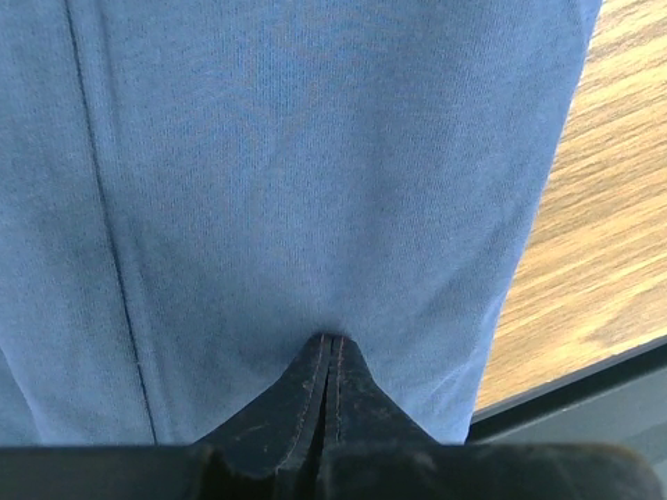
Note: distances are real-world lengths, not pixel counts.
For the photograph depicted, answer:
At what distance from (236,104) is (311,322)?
56 mm

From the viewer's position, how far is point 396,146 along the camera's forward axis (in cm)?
11.3

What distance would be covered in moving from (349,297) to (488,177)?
0.141ft

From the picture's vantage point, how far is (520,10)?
102mm

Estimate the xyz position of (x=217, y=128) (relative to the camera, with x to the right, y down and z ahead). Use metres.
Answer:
(-0.022, -0.023, 0.105)

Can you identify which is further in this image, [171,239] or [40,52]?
[171,239]

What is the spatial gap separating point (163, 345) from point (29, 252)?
0.119 feet

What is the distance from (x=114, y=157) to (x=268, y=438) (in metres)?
0.06

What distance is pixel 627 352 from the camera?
0.601ft

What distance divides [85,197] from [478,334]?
10.3 cm

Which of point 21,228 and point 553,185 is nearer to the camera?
point 21,228

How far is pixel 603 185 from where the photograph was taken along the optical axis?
13.8 centimetres

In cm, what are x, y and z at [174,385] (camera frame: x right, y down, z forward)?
(-4.1, 3.5, 13.9)

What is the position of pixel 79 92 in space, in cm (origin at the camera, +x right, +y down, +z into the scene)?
(-4.5, -2.8, 9.9)

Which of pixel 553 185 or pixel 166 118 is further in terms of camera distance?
pixel 553 185

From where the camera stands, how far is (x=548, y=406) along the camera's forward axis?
0.20 m

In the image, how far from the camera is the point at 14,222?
0.356 feet

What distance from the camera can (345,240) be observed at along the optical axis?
124 millimetres

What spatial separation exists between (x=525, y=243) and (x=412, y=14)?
0.07m

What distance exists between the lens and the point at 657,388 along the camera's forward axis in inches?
7.99

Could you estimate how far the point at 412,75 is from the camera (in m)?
0.11
